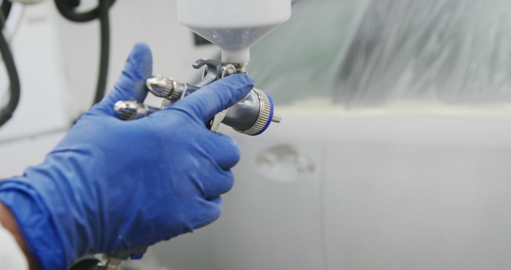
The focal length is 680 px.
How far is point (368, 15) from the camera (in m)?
0.694
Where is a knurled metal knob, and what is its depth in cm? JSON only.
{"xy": [262, 114], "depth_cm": 58.5}
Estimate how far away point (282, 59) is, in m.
0.740
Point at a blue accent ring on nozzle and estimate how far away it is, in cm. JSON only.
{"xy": [270, 114], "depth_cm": 59.0}
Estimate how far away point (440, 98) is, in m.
0.668
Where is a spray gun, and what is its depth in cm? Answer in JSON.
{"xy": [212, 71], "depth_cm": 59.5}
